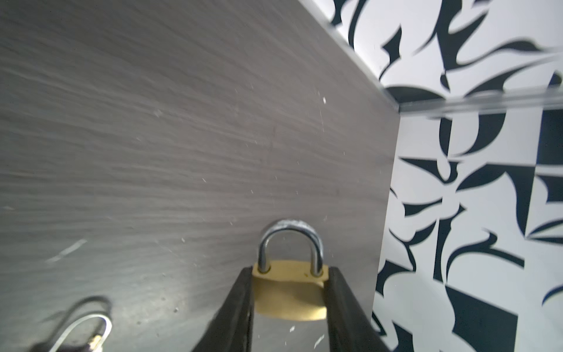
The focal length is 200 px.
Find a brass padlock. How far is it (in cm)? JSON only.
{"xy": [288, 282], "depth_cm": 8.6}
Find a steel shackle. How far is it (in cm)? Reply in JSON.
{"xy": [302, 229], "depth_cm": 8.7}
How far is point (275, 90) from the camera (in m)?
0.283
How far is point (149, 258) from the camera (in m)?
0.193
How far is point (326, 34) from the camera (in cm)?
35.0
